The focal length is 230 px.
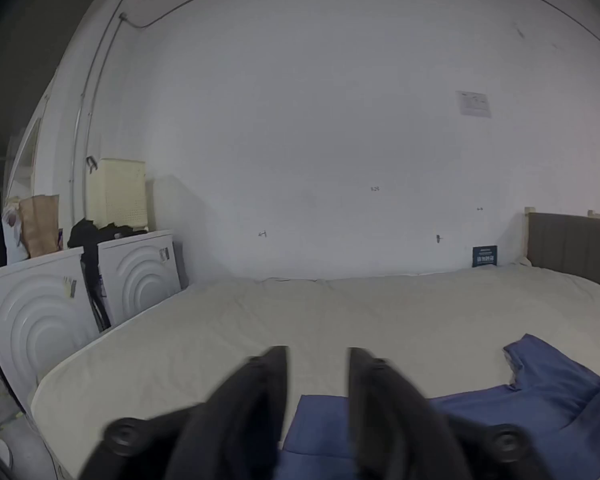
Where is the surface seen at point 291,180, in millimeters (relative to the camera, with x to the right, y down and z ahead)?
(-48, -331, 1237)

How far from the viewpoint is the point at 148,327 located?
69.7cm

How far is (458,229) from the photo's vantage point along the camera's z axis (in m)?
1.049

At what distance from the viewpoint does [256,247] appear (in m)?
1.336

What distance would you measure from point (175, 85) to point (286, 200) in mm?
1341

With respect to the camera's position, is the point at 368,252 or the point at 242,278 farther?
the point at 242,278

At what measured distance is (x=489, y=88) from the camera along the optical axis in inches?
33.90

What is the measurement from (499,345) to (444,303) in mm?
306

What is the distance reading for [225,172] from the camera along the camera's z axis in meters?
1.327

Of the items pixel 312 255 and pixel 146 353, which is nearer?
pixel 146 353

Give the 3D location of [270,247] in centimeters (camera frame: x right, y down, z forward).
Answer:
(-17.1, 4.3, 131.3)

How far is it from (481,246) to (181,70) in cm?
241.3

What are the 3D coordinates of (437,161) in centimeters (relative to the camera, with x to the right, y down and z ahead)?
(72.9, -43.2, 103.5)

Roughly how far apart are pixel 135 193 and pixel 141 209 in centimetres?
11.7

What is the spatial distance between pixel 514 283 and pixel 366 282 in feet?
2.294

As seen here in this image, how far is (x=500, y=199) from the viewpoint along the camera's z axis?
957 millimetres

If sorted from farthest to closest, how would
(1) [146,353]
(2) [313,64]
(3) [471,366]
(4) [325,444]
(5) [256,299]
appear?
(2) [313,64], (5) [256,299], (1) [146,353], (3) [471,366], (4) [325,444]

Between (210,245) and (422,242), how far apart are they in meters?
1.272

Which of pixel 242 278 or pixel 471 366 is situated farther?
pixel 242 278

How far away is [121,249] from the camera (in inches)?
36.68

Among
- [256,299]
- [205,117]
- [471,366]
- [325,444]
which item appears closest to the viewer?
[325,444]

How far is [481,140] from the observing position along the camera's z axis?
943 millimetres

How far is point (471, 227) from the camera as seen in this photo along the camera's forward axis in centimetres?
102.6
